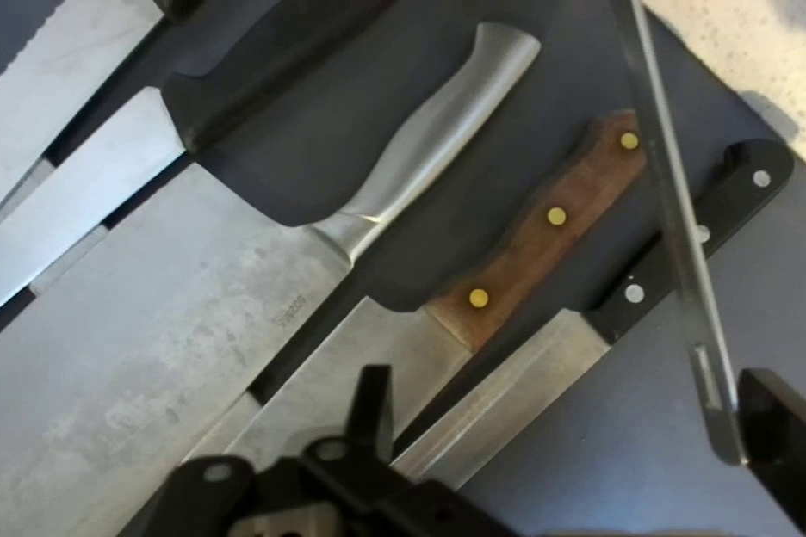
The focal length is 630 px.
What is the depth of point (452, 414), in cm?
23.1
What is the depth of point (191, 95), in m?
0.240
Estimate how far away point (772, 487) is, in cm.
13.9
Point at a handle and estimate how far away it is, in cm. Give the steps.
Position in the image: (437, 132)
Opposite edges: (405, 121), (452, 160)
Size in the image = √((452 − 405)² + (160 − 121)²) = 61 px
True size ≈ 2.4 cm
Depth = focal length × true size ÷ size in the image = 630 × 2.4 ÷ 61 = 24.8 cm
